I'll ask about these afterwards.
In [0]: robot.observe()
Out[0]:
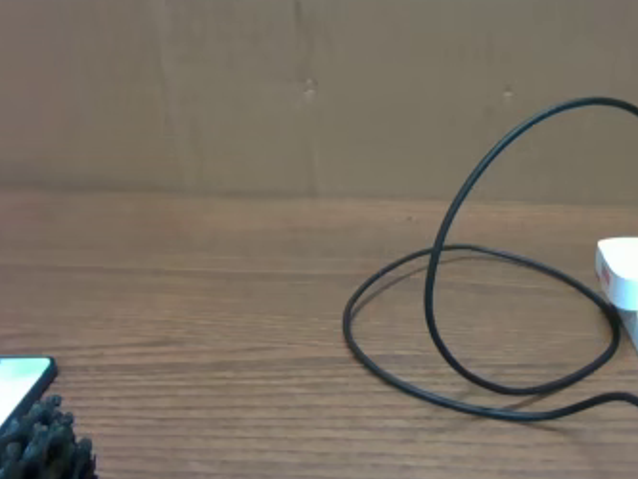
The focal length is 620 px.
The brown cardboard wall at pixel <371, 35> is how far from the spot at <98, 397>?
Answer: Somewhere around 376 mm.
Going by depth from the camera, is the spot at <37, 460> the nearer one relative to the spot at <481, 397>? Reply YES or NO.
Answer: YES
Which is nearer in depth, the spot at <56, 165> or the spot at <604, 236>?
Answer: The spot at <604, 236> is the nearer one.
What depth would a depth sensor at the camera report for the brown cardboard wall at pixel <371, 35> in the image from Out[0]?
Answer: About 568 mm from the camera.
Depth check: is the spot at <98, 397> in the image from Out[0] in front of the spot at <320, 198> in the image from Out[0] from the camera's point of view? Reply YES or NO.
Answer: YES
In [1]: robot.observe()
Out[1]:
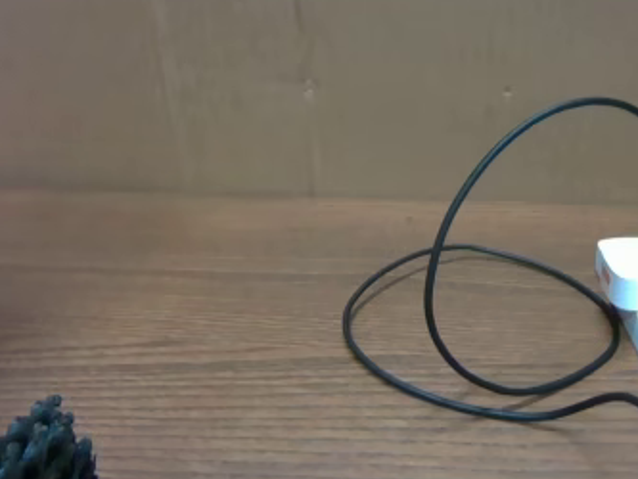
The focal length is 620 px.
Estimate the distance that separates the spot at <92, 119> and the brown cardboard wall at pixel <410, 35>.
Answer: Somewhere around 345 mm.
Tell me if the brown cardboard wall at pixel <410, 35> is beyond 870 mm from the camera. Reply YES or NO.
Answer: NO
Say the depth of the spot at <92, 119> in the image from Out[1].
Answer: It's 681 mm away.
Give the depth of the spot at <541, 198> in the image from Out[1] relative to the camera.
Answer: I'd estimate 597 mm.
